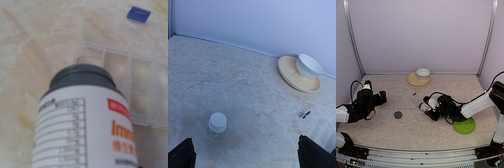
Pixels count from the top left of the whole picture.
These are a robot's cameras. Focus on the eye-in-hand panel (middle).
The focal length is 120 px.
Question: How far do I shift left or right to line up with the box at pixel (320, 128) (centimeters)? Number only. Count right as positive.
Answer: 23.1

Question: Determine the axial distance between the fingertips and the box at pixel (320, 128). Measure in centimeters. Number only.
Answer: 15.8

